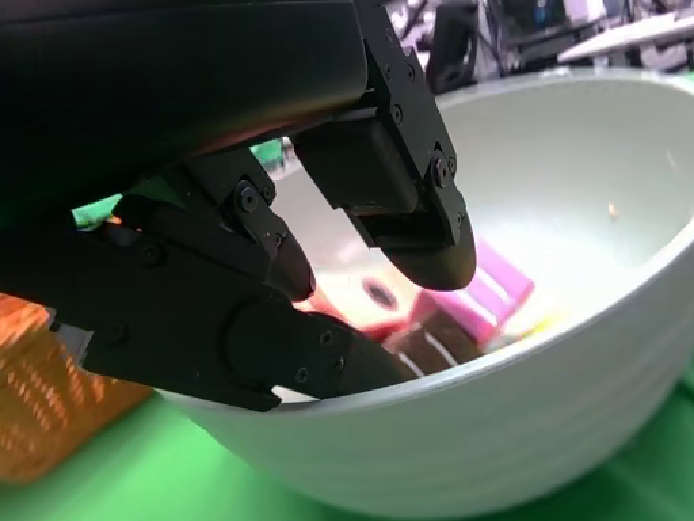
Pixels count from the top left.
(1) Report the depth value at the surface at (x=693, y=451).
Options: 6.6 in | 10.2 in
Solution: 6.6 in
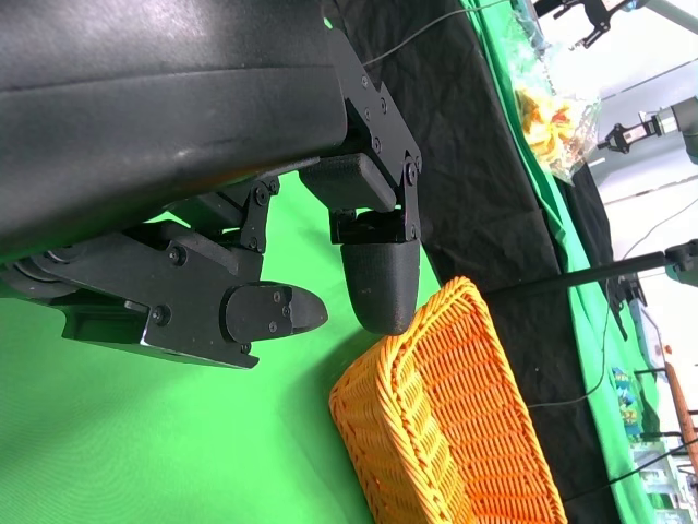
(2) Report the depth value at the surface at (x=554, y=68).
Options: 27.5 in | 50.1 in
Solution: 27.5 in
